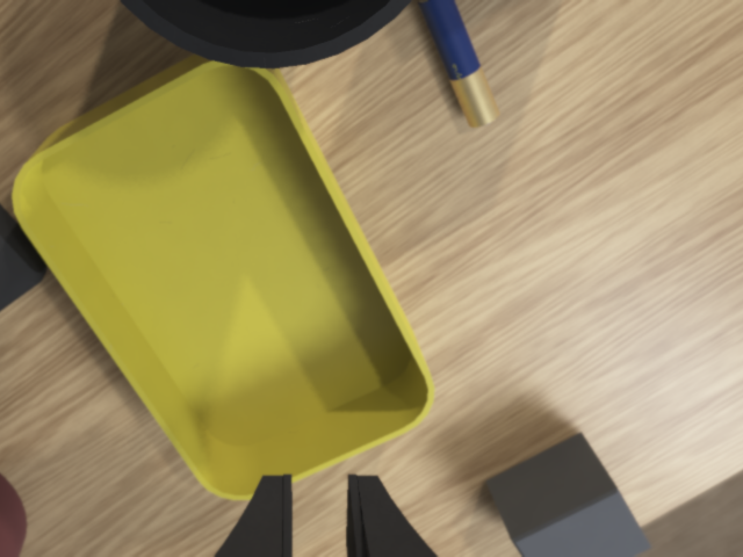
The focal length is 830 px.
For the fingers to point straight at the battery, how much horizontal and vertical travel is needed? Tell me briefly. 4.7 cm right and 5.7 cm up should do it.
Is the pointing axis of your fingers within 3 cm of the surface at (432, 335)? no
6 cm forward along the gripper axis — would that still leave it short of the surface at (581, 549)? yes
